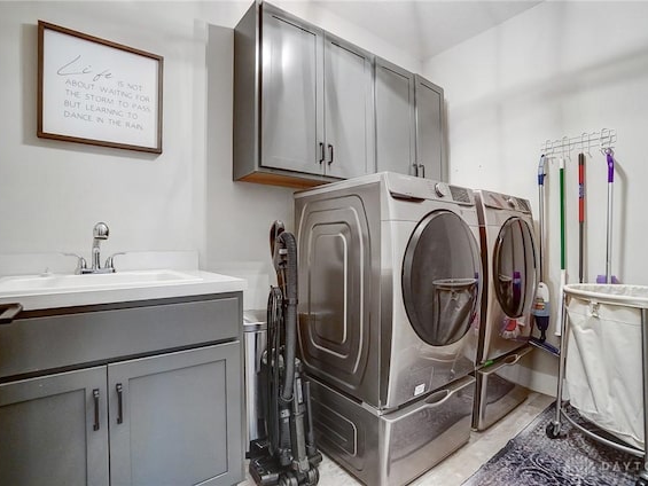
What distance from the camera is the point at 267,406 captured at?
5.48 ft

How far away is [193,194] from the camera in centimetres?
193

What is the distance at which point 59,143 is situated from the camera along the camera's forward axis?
1.57 metres

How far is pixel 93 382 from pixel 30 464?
262 mm

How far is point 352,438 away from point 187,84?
2.14 meters

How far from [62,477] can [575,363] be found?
2.28m

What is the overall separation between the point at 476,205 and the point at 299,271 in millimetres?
1144

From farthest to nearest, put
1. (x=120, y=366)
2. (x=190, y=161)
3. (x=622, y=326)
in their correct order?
(x=190, y=161) → (x=622, y=326) → (x=120, y=366)

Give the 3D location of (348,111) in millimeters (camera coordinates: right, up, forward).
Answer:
(160, 874, 2178)

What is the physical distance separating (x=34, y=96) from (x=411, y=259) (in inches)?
74.6

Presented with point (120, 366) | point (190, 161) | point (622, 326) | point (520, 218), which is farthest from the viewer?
point (520, 218)

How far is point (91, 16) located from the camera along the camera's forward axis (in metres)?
1.64

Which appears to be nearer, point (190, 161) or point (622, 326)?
point (622, 326)

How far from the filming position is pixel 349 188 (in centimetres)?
166

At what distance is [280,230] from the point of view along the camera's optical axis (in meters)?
1.67

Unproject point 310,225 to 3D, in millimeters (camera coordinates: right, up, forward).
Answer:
(-83, 107, 1967)

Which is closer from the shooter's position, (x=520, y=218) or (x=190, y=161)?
(x=190, y=161)

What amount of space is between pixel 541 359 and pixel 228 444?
94.6 inches

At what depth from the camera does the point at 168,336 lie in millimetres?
1214

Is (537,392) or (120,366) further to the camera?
(537,392)

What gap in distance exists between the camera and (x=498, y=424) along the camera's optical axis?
82.9 inches

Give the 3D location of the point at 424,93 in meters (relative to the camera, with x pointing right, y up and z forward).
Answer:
(0.85, 1.26, 2.76)

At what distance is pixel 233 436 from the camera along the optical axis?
1365 mm
